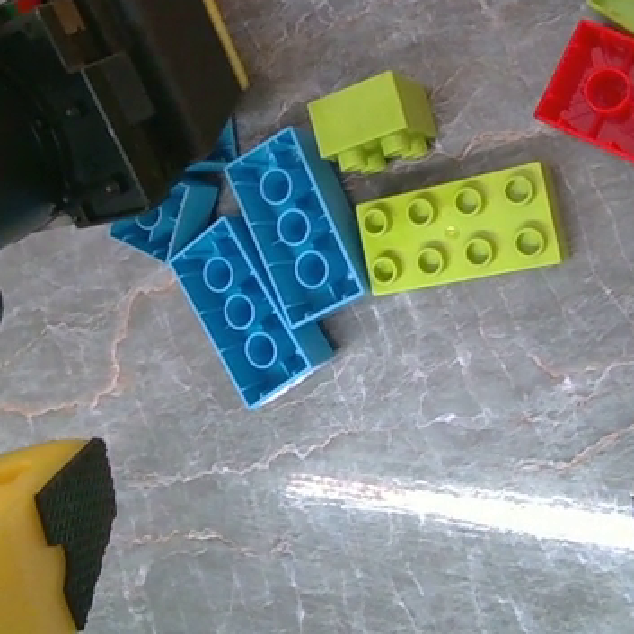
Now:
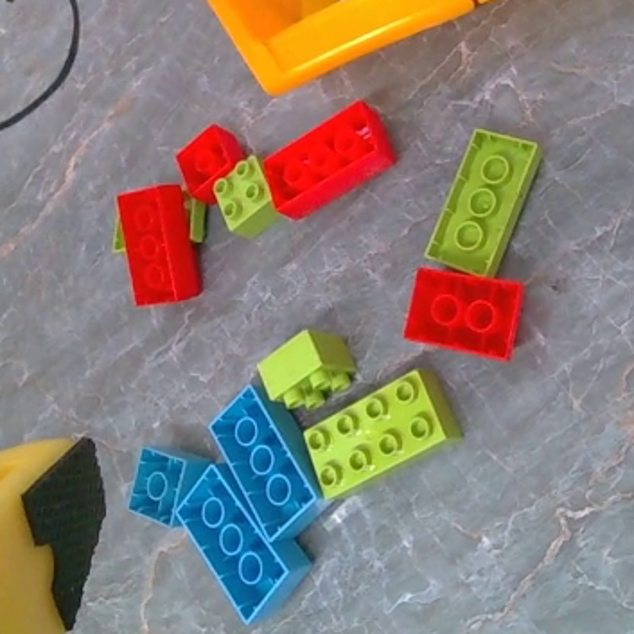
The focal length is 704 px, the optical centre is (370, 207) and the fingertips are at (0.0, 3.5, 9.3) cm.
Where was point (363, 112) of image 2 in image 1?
out of view
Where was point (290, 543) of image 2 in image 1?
[313, 330]
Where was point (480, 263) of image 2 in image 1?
out of view
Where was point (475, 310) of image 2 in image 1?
out of view
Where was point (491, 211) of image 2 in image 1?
out of view
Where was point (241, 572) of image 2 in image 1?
[248, 351]
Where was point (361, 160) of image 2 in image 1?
out of view
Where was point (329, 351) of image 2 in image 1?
[413, 107]
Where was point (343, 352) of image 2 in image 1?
[426, 110]
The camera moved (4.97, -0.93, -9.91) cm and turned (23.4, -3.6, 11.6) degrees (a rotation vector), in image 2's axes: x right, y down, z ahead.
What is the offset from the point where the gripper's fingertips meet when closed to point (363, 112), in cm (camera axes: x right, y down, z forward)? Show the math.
In image 1: out of view, so can't triangulate
Depth by eye ~ 34.4 cm
Right of the camera = (x - centre x) * depth / focal length = (363 - 370) * 34.4 / 704 = -0.3 cm
Down from the camera = (y - centre y) * depth / focal length = (112 - 207) * 34.4 / 704 = -4.6 cm
Offset = (right, down, depth) - fingertips = (-0.3, -4.6, 34.4) - (0.0, 3.5, 9.3) = (-0.3, -8.1, 25.1) cm
Between the fingers? no
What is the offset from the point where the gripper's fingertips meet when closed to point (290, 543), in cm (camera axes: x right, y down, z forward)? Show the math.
In image 1: (313, 330)
Lens distortion: small
Corrected for the turn = (313, 330) rotated by (-23.4, 3.6, -11.6) degrees = (415, 673)
Disparity in y = 673 - 543 = 130 px
Pixels from centre = 673 - 207 = 466 px
Depth = (focal length * move down - pixels from centre * move ahead) / disparity = (704 * (-0.93) - 466 * (-9.91)) / 130 = (-654.72 - (-4618.06)) / 130 = 3963.34 / 130 = 30.5 cm
Right of the camera = (x - centre x) * depth / focal length = (290 - 370) * 30.5 / 704 = -3.5 cm
Down from the camera = (y - centre y) * depth / focal length = (543 - 207) * 30.5 / 704 = 14.6 cm
Offset = (right, down, depth) - fingertips = (-3.5, 14.6, 30.5) - (0.0, 3.5, 9.3) = (-3.5, 11.1, 21.2) cm
Between the fingers? no
